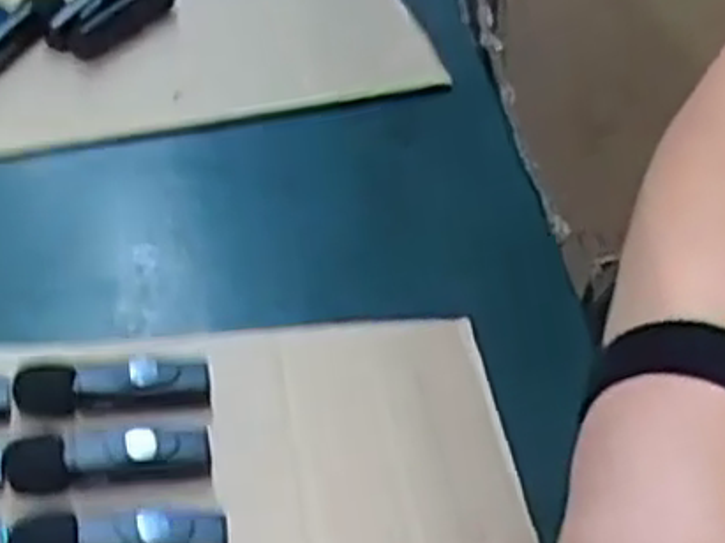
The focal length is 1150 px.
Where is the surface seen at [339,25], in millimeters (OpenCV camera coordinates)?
(-16, -153, 732)

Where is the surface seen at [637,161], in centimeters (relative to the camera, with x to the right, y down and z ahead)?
(20.5, -8.1, 89.3)

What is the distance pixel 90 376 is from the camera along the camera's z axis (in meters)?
0.376

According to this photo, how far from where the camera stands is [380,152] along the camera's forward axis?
1.742ft

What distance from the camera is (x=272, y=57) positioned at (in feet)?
2.380

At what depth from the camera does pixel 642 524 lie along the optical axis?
305 millimetres

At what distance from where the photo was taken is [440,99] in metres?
0.544

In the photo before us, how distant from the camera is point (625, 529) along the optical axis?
1.001 feet

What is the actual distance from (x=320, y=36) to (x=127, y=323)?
34.9 centimetres

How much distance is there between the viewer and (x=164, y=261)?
1.465 ft

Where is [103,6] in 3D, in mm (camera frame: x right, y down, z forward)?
(-122, -123, 537)

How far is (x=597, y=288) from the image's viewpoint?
1.999ft

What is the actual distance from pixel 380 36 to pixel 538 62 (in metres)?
0.149

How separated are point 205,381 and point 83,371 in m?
0.041

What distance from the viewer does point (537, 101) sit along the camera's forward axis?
33.63 inches
